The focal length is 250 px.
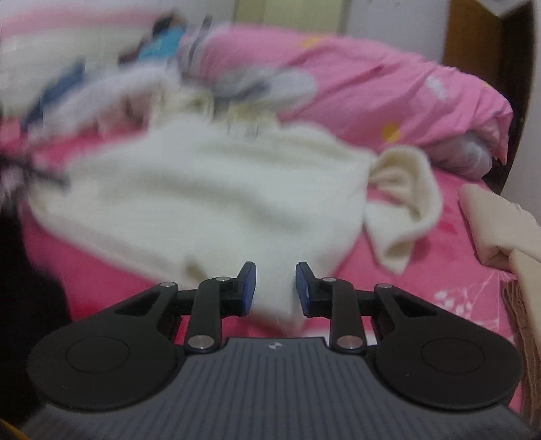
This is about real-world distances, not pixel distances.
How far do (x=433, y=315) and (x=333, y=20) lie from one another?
2.455 metres

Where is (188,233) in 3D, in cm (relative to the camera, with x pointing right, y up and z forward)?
(-7.7, -1.9, 21.8)

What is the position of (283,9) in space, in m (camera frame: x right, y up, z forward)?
(0.080, 1.872, 1.800)

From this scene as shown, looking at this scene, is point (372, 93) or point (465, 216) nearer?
point (465, 216)

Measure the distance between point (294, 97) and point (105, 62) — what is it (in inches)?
52.78

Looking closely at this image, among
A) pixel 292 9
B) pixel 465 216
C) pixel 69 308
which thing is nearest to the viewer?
pixel 69 308

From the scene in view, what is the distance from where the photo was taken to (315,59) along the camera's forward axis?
512mm

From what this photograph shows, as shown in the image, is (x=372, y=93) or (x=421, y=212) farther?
(x=372, y=93)

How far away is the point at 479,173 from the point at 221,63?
2.595 ft

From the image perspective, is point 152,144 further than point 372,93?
No

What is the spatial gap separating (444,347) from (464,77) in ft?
2.952

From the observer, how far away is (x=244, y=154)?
0.365 m

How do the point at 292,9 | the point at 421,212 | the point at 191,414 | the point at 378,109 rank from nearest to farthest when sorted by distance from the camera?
1. the point at 191,414
2. the point at 421,212
3. the point at 378,109
4. the point at 292,9

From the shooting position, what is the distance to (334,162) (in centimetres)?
40.2

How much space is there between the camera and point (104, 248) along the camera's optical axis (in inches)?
7.57

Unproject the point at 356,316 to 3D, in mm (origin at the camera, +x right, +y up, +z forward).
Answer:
(25, -31, 68)

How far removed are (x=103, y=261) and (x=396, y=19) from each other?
2804mm

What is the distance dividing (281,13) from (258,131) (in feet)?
7.087

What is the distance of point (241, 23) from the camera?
1997mm

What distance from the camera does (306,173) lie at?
35.8 cm

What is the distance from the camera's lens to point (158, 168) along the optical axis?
264 millimetres

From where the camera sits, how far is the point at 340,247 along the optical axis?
0.693 ft

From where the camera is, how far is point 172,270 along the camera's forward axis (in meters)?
0.179
